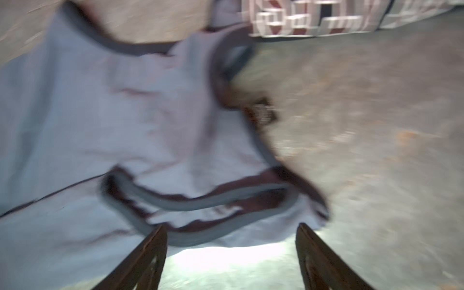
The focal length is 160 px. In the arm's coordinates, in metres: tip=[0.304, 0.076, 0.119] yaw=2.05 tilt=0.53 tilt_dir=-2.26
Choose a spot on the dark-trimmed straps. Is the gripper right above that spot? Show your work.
Dark-trimmed straps: at (200, 203)
Where the gripper would land: (246, 188)
Error right in the image ≈ -0.058 m
Error up in the image ≈ -0.021 m
Image right, in the arm's axes = (cos(yaw), sin(yaw)) = (cos(2.05), sin(2.05)) = (-0.461, 0.887)
Image up, in the arm's axes = (-sin(yaw), cos(yaw)) = (-0.887, -0.461)
Move = error right * image right + error up * image up = -0.058 * (-0.461, 0.887) + (-0.021) * (-0.887, -0.461) = (0.045, -0.042) m
Goal = tip + move = (0.304, 0.076) + (0.045, -0.042) = (0.349, 0.034) m
Distance to move = sqrt(0.045^2 + (-0.042)^2) = 0.062 m
Lined up (within 0.02 m)? 0.062 >= 0.02, so no
